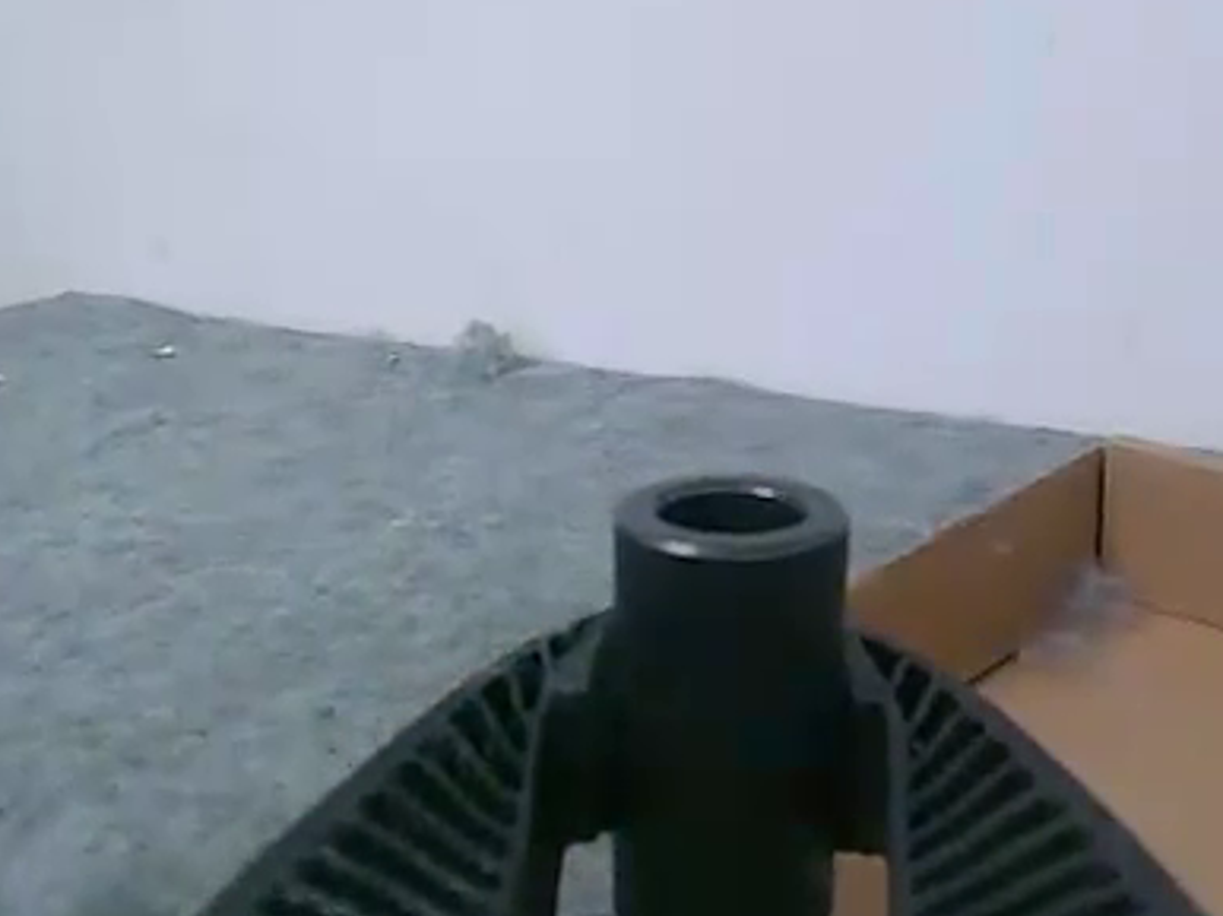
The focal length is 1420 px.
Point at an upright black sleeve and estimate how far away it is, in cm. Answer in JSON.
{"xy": [727, 610], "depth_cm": 11.0}
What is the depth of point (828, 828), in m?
0.121
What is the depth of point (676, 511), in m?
0.120
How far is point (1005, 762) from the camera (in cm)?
10.4
